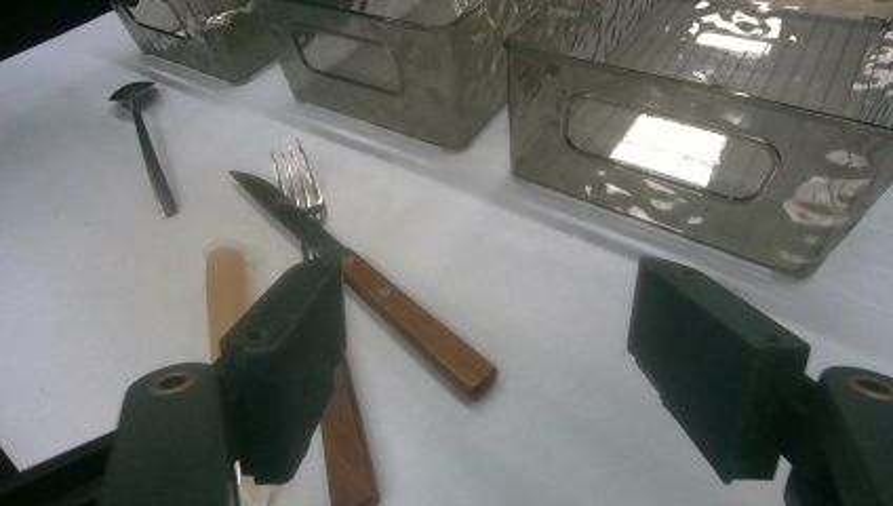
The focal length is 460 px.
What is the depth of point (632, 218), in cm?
22.7
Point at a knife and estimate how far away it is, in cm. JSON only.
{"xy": [470, 372], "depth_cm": 17.8}
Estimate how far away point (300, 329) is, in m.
0.073
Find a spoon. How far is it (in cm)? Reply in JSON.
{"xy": [131, 89], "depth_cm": 35.6}
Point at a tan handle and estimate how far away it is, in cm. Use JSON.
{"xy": [352, 481], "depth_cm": 15.8}
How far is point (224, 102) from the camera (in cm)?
34.8
